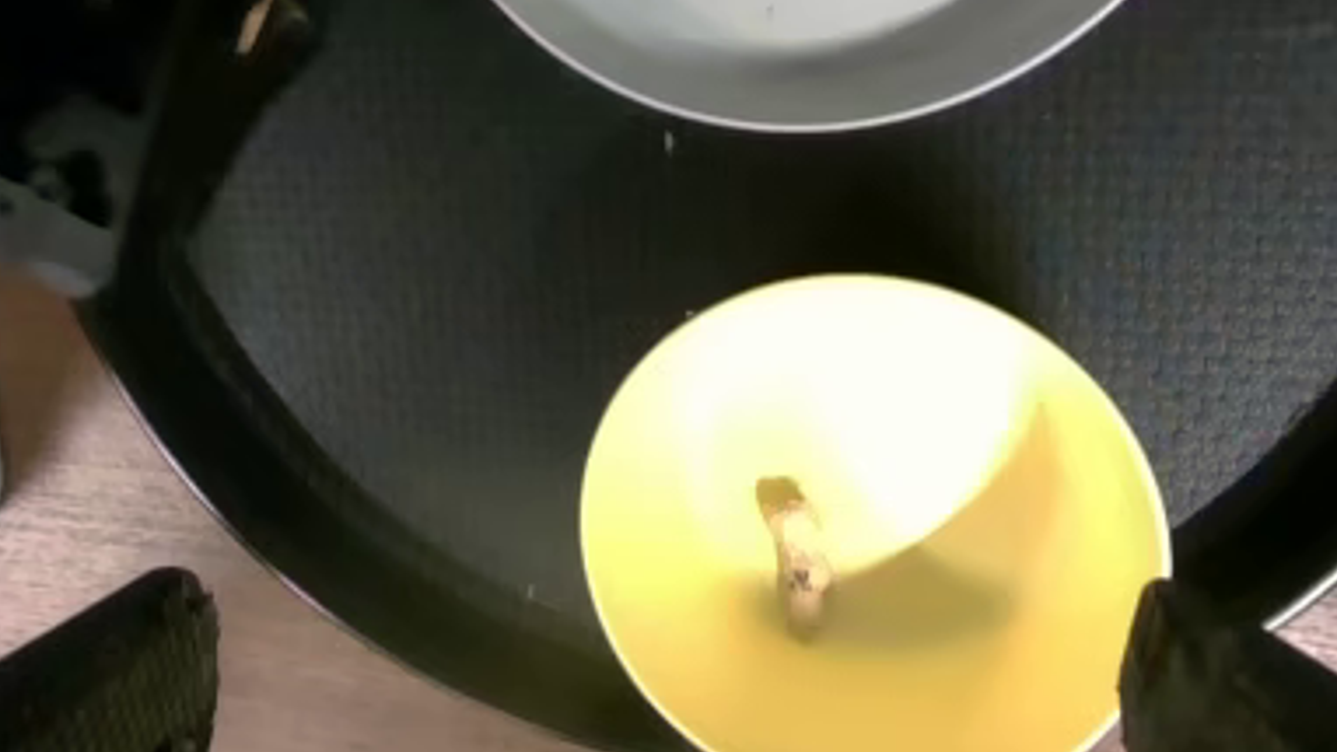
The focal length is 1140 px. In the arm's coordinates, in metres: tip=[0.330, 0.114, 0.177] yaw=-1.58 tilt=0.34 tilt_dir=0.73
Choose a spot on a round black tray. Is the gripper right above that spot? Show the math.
Round black tray: pixel (1268, 197)
Going straight down, the gripper lands at: (843, 231)
Gap right in the image ≈ 0.092 m
Gap up in the image ≈ 0.013 m
Image right, in the arm's axes = (cos(yaw), sin(yaw)) = (cos(-1.58), sin(-1.58)) = (-0.009, -1.000)
Image up, in the arm's axes = (-sin(yaw), cos(yaw)) = (1.000, -0.009)
Move = gap right * image right + gap up * image up = 0.092 * (-0.009, -1.000) + 0.013 * (1.000, -0.009) = (0.012, -0.092) m
Target = tip + move = (0.330, 0.114) + (0.012, -0.092) = (0.342, 0.022) m
Distance to move = sqrt(0.012^2 + (-0.092)^2) = 0.093 m
Lined up (within 0.02 m)? 0.093 >= 0.02, so no
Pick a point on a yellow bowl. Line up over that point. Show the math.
Yellow bowl: pixel (869, 389)
Going straight down, the gripper lands at: (843, 231)
Gap right in the image ≈ 0.008 m
Gap up in the image ≈ -0.037 m
Image right, in the arm's axes = (cos(yaw), sin(yaw)) = (cos(-1.58), sin(-1.58)) = (-0.009, -1.000)
Image up, in the arm's axes = (-sin(yaw), cos(yaw)) = (1.000, -0.009)
Move = gap right * image right + gap up * image up = 0.008 * (-0.009, -1.000) + (-0.037) * (1.000, -0.009) = (-0.037, -0.008) m
Target = tip + move = (0.330, 0.114) + (-0.037, -0.008) = (0.293, 0.106) m
Distance to move = sqrt((-0.037)^2 + (-0.008)^2) = 0.038 m
Lined up already (within 0.02 m)? 0.038 >= 0.02, so no
